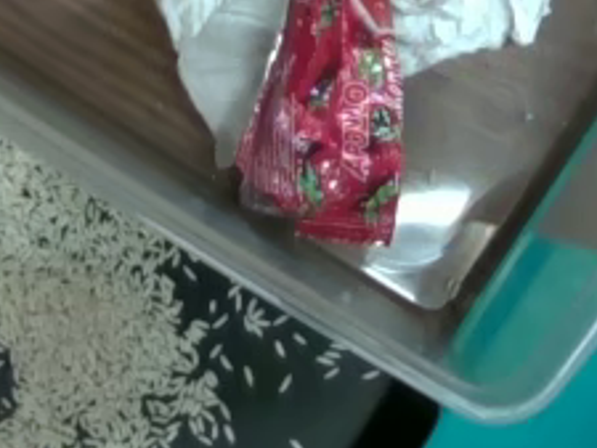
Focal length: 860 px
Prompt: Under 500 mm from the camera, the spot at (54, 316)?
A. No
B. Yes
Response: B

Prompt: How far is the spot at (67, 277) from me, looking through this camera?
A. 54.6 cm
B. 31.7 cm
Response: B

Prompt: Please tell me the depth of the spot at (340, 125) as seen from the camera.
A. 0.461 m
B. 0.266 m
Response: B

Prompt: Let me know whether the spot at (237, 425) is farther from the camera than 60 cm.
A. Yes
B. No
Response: B

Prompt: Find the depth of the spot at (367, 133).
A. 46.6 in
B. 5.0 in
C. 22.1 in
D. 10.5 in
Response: D

